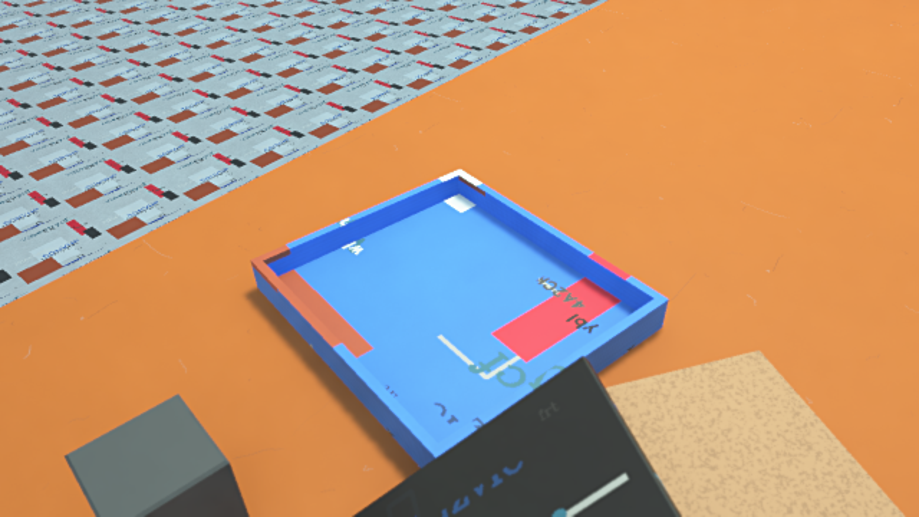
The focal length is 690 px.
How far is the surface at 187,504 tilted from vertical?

0 degrees

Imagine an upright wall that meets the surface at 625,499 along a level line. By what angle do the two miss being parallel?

56 degrees

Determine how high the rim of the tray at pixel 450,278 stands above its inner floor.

0.012 meters

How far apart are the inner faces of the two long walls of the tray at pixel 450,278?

0.111 meters

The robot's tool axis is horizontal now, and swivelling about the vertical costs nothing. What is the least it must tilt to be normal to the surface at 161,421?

90 degrees

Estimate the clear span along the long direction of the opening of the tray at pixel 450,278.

0.126 meters

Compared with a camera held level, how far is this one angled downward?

38 degrees

